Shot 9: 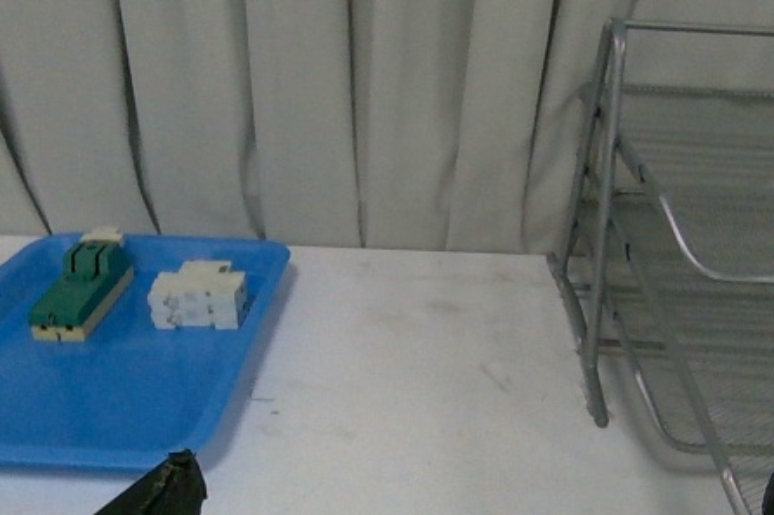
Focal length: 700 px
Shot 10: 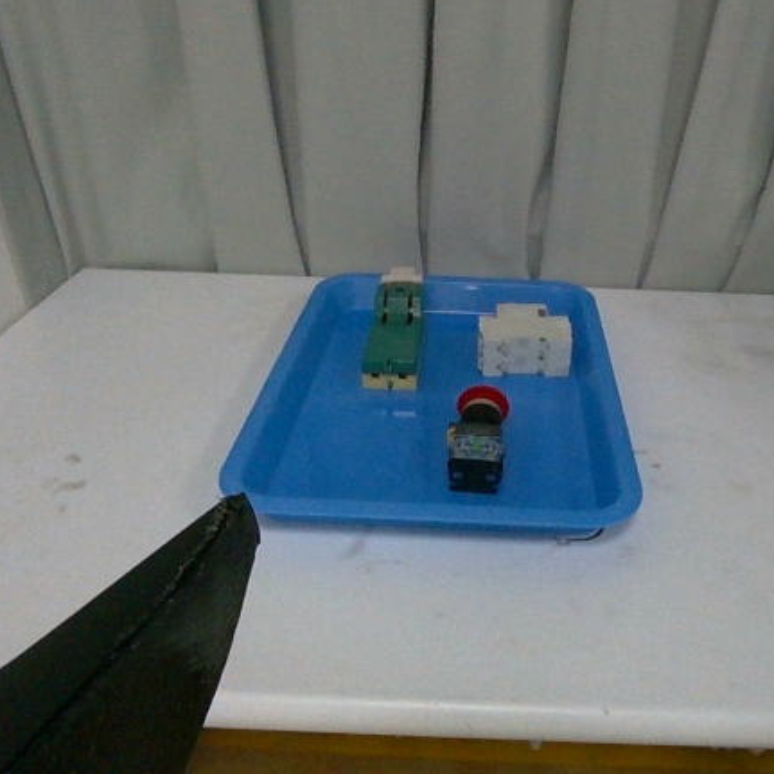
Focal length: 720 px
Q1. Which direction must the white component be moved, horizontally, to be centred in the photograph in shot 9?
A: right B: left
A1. A

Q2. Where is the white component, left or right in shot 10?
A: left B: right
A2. B

